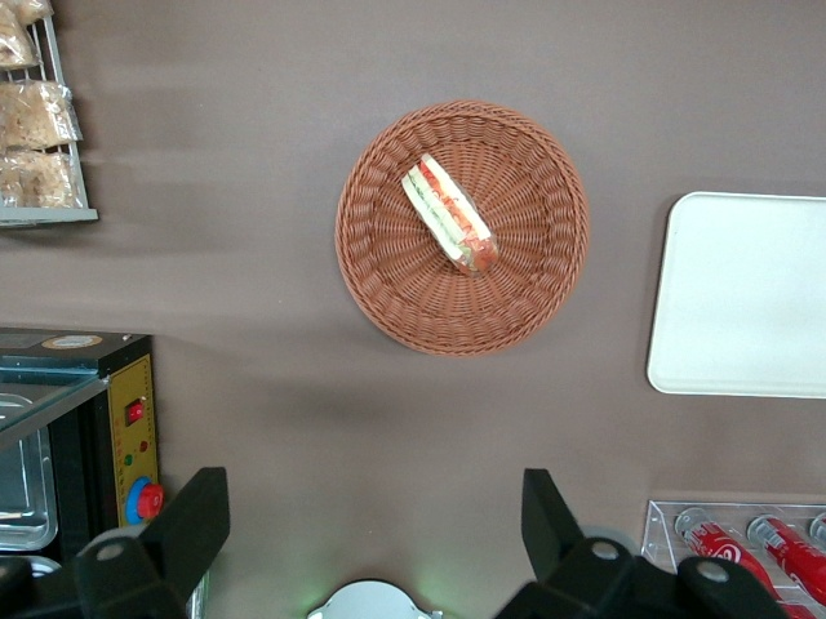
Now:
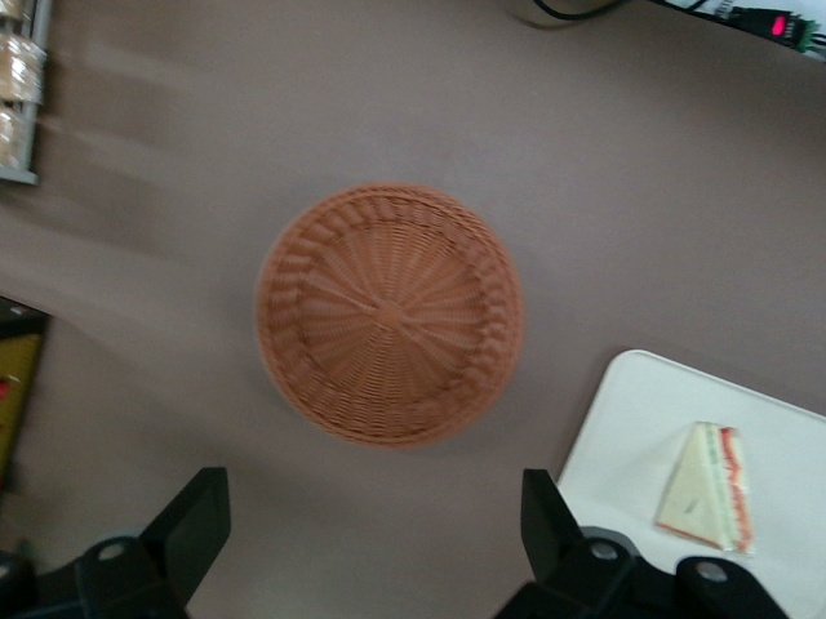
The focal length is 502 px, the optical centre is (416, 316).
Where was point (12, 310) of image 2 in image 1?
[122, 338]
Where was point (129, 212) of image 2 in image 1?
[190, 217]
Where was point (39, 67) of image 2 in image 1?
[69, 105]
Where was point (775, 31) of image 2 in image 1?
out of view
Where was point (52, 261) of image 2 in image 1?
[135, 285]
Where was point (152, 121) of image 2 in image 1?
[184, 125]
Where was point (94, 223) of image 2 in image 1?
[162, 238]
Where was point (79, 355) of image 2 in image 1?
[188, 362]
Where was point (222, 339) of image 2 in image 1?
[312, 306]
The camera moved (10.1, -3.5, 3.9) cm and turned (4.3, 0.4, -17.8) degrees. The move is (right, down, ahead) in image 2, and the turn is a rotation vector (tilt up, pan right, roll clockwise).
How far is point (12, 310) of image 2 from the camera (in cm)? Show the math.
Match in image 1: (122, 338)
Lens distortion: small
With the camera's turn undone = (122, 338) rotated by (-4.3, -0.4, 17.8) degrees = (119, 283)
Parallax in x = 119 - 12 = 107 px
Pixels from centre = 119 - 416 = -297 px
Depth = (focal length * move right - pixels from centre * move ahead) / parallax = (502 * 10.1 - (-297) * 3.9) / 107 = (5070.2 - (-1158.3)) / 107 = 6228.5 / 107 = 58.2 cm
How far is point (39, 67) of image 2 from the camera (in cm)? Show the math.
Match in image 1: (69, 105)
Lens distortion: small
With the camera's turn undone = (69, 105) rotated by (-4.3, -0.4, 17.8) degrees = (149, 54)
Parallax in x = 149 - 39 = 110 px
Pixels from centre = 149 - 416 = -267 px
Depth = (focal length * move right - pixels from centre * move ahead) / parallax = (502 * 10.1 - (-267) * 3.9) / 110 = (5070.2 - (-1041.3)) / 110 = 6111.5 / 110 = 55.6 cm
